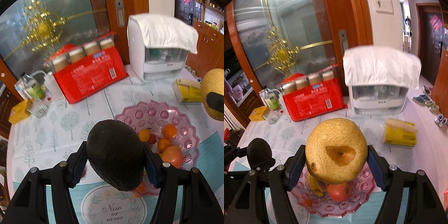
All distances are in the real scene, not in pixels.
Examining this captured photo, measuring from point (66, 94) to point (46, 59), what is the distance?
0.27 metres

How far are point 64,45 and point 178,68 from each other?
21.65 inches

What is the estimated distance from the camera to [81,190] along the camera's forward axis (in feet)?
0.84

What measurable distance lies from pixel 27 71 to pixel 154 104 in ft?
2.18

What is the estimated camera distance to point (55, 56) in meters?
0.32

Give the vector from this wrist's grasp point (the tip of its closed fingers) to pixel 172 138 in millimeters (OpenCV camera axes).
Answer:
(179, 37, 145)

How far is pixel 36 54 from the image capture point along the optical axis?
1.262 feet

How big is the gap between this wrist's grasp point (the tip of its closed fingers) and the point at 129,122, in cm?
20.0

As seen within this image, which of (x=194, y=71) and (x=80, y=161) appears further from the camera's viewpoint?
(x=194, y=71)

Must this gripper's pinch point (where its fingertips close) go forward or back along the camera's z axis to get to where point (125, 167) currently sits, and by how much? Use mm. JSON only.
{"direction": "back", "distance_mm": 53}

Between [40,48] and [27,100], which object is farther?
[27,100]

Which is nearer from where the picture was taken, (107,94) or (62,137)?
(62,137)

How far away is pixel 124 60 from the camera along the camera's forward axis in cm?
53.0

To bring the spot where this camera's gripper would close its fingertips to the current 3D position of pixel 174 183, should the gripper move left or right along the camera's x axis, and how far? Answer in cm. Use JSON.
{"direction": "right", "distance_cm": 3.8}

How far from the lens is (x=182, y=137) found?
0.27 meters

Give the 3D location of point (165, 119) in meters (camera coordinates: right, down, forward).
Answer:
(0.176, 0.022, 0.315)

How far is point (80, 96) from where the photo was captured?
41.3cm

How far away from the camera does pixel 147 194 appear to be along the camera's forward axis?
180 millimetres

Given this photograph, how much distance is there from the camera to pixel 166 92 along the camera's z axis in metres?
0.41

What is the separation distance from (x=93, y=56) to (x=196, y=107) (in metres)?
0.47

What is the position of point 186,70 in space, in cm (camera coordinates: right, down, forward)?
(44.8, -25.5, 48.6)

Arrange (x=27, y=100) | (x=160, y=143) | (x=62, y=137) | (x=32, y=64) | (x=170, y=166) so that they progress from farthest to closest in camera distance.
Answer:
(x=27, y=100) > (x=32, y=64) > (x=62, y=137) > (x=160, y=143) > (x=170, y=166)

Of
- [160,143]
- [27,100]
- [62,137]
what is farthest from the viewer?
[27,100]

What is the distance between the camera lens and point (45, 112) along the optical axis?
443 mm

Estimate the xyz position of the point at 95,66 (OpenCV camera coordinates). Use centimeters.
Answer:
(-6.2, -17.6, 37.8)

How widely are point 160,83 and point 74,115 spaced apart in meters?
0.41

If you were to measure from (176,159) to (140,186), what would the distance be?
0.11 metres
